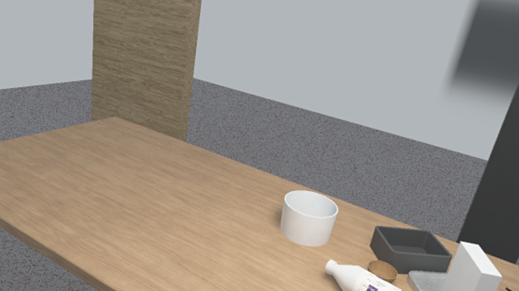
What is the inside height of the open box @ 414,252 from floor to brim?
0.051 meters
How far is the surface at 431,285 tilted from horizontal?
0 deg
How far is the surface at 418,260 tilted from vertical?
0 deg
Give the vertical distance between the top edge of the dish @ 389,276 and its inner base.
0.022 meters
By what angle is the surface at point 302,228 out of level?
87 deg
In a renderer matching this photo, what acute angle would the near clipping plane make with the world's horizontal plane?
70 deg
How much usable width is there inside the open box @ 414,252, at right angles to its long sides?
0.103 meters
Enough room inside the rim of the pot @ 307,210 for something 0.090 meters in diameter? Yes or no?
Yes
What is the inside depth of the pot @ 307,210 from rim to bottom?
0.081 meters
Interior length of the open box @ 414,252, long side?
0.143 meters
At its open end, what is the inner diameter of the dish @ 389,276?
0.064 meters
